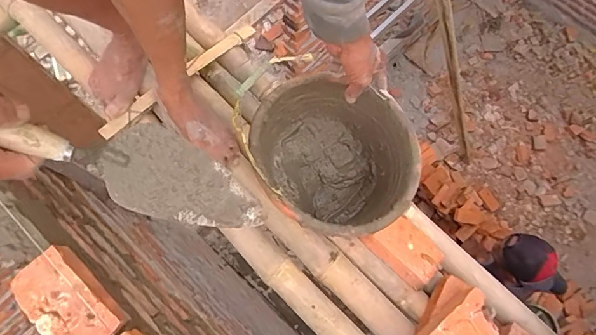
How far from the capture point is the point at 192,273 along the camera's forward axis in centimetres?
146.3

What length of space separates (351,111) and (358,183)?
0.15 metres

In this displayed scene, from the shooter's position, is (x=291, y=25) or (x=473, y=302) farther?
(x=291, y=25)

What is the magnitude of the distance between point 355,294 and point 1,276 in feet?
3.95

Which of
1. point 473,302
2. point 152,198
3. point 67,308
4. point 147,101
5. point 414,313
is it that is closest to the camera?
point 152,198

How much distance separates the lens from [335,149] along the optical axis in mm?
840

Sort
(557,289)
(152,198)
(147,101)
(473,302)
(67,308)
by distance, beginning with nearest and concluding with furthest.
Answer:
1. (152,198)
2. (67,308)
3. (473,302)
4. (147,101)
5. (557,289)

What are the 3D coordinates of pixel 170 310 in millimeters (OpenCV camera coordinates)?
(-250, 281, 831)

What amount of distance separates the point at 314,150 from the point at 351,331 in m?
0.35

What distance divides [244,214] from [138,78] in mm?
552

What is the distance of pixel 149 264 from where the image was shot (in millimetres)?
977

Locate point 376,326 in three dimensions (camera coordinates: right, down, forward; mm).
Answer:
(147, 296, 782)

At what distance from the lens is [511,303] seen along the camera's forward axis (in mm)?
814

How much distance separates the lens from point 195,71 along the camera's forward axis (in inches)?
38.05

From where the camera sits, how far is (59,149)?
38.6 centimetres

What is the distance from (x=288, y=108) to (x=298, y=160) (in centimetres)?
11.4

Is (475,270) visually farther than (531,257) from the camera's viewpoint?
No

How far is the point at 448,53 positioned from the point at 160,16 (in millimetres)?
2349

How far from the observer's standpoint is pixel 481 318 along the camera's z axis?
0.72 meters

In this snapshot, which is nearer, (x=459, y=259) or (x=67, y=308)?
(x=67, y=308)

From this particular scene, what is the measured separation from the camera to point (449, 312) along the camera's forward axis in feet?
2.36

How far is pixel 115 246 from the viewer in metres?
0.88

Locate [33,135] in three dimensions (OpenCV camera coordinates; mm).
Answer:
(-234, -29, 374)
